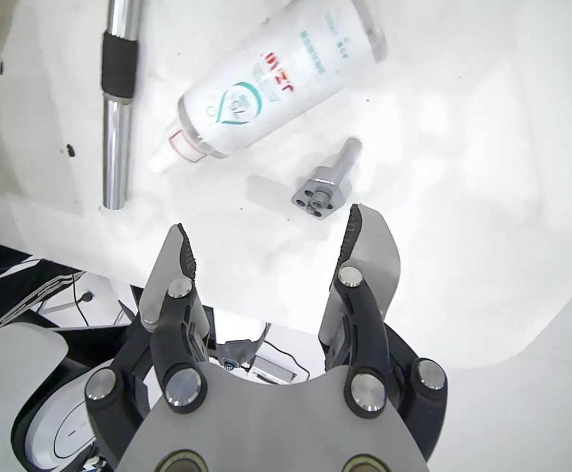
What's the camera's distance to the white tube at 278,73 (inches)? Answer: 3.8 in
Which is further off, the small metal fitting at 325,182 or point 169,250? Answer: The small metal fitting at 325,182
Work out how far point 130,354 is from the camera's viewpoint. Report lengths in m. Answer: 0.079 m
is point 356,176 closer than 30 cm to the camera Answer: Yes
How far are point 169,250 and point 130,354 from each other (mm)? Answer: 43 mm
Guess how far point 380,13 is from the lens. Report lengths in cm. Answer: 10.6 cm
